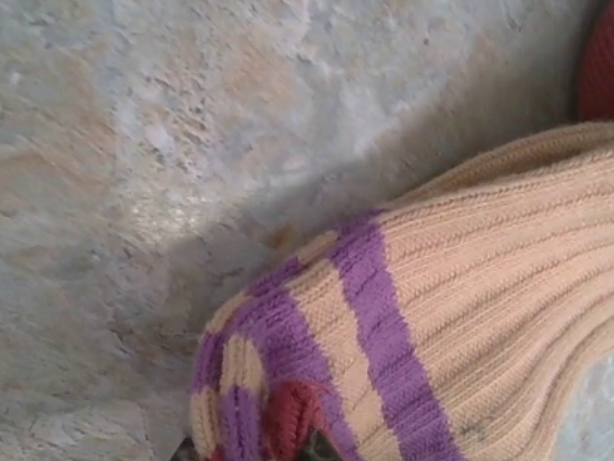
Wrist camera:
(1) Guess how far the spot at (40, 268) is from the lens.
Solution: around 0.086 m
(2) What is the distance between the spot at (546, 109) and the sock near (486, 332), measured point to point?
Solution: around 0.051 m
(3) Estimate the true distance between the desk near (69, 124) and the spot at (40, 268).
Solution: around 0.023 m
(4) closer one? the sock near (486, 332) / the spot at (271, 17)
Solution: the spot at (271, 17)
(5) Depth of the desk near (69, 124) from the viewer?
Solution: around 0.082 m
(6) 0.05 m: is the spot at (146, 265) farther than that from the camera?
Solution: yes
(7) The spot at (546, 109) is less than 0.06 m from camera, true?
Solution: no
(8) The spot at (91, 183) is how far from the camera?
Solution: around 0.086 m
